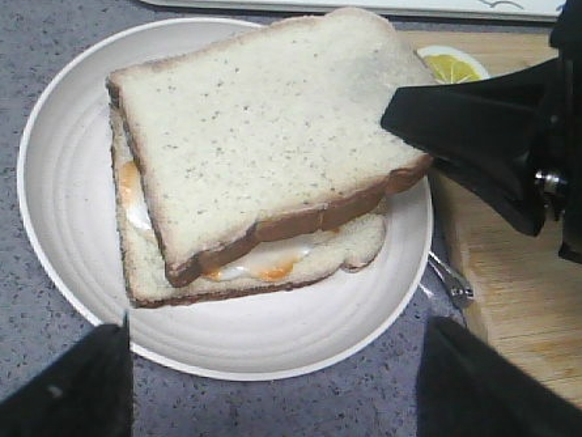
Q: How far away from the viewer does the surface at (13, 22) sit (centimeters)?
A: Around 34.4 centimeters.
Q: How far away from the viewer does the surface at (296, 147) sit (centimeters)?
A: Around 27.5 centimeters.
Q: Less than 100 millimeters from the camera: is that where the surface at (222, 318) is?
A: No.
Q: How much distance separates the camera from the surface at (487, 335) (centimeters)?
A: Around 31.5 centimeters.
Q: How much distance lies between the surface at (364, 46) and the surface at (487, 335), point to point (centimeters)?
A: Around 15.1 centimeters.
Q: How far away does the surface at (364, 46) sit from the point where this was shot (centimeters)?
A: Around 30.1 centimeters.
